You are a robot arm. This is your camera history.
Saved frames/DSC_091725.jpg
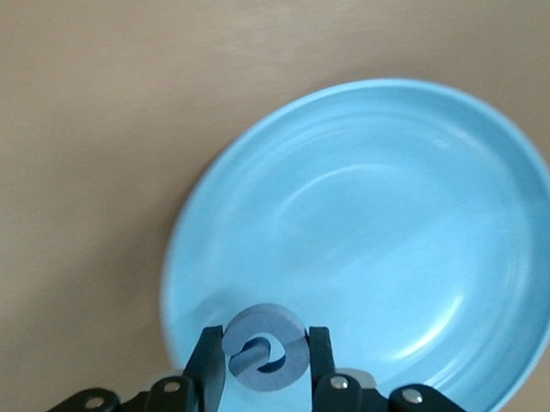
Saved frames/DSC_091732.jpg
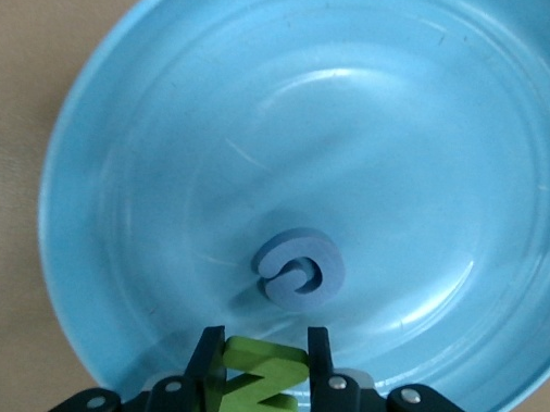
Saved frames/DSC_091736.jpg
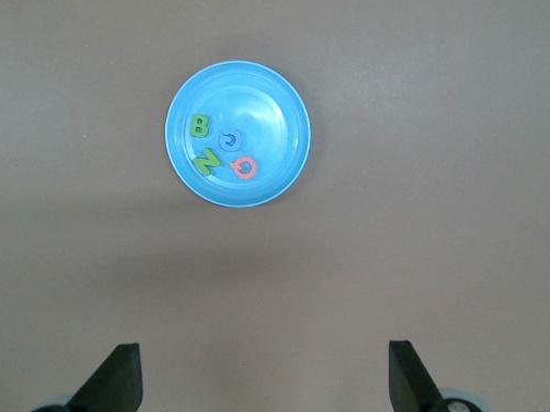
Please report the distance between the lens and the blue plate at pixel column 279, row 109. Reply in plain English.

Its depth is about 23.0 in.

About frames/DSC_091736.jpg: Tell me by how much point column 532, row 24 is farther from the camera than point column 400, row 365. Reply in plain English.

16.4 in more distance.

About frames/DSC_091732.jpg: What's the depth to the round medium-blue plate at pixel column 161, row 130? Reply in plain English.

Depth: 5.5 in.

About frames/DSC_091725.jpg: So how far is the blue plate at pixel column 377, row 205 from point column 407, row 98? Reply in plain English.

That's roughly 2.1 in.

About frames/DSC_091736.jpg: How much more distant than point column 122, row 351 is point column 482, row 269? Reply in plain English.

Around 18.1 in deeper.

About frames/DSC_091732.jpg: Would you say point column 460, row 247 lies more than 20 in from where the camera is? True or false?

False.

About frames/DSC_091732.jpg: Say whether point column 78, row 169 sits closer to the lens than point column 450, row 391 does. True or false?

True.

